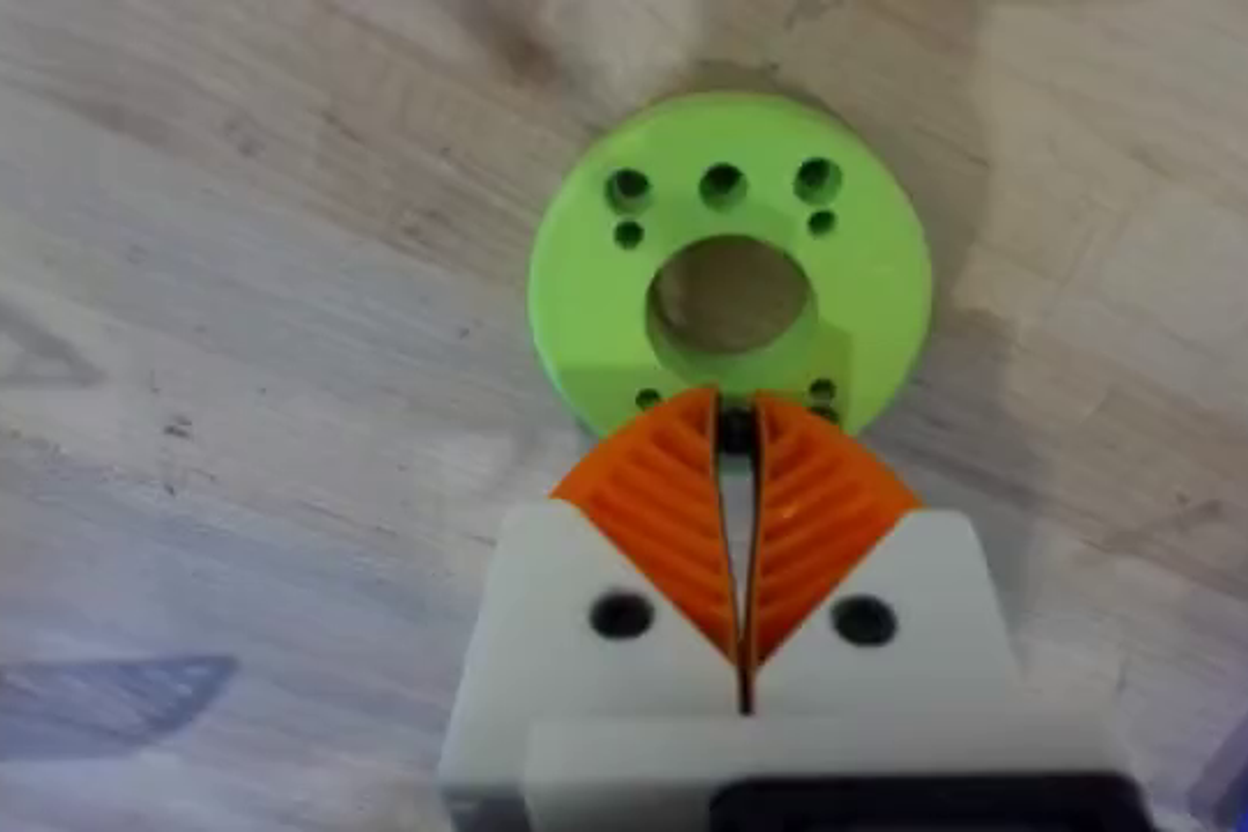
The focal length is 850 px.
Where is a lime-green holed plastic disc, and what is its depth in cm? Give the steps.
Position in the image: (726, 162)
Endpoints: (532, 264), (927, 260)
Size in pixels = √((927 − 532)² + (264 − 260)²) = 395 px
Physical size ≈ 8.8 cm
Depth = focal length × physical size / size in pixels = 850 × 8.8 / 395 = 18.9 cm
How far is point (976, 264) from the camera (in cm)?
20.9
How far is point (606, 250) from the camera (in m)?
0.18
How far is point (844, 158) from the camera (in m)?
0.18
